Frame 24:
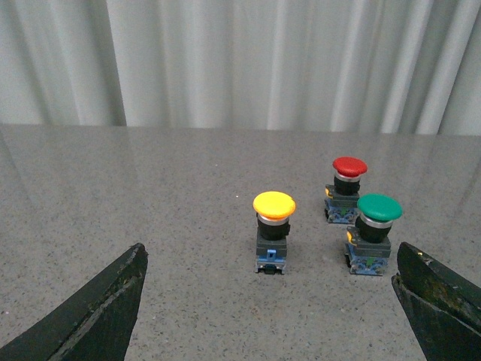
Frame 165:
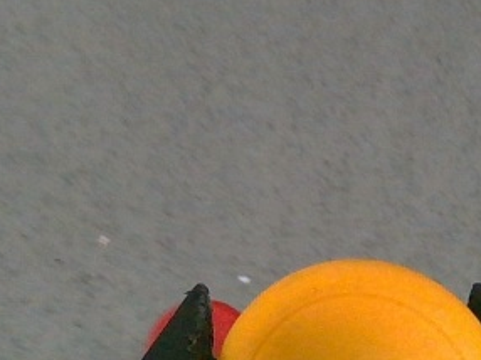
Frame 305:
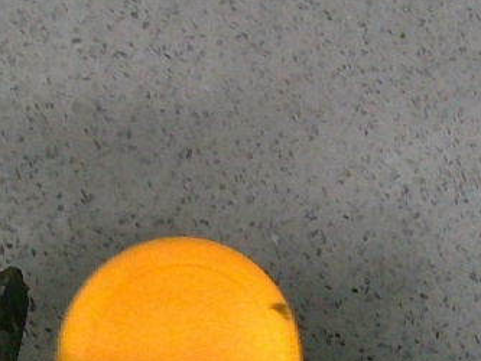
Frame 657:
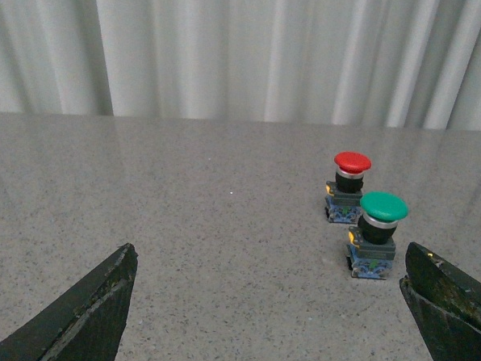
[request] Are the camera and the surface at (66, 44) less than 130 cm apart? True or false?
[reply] True
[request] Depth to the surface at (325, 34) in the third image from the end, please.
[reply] 45.0 cm
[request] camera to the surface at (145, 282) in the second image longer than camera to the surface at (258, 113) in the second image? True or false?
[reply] False
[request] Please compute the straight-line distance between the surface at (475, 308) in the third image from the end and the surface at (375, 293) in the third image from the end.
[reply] 1.7 cm
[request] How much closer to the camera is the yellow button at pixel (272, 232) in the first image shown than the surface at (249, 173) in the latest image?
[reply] 20.4 cm
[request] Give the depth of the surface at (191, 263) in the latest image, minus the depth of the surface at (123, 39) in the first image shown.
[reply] -27.5 cm
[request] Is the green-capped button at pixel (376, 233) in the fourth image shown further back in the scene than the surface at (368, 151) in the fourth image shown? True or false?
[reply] False
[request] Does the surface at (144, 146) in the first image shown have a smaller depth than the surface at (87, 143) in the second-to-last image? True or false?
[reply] False
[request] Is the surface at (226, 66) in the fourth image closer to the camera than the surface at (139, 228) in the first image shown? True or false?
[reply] False
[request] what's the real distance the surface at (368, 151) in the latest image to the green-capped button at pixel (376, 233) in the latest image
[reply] 32.2 cm
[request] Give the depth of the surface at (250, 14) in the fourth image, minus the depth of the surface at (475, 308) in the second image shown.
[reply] 51.2 cm
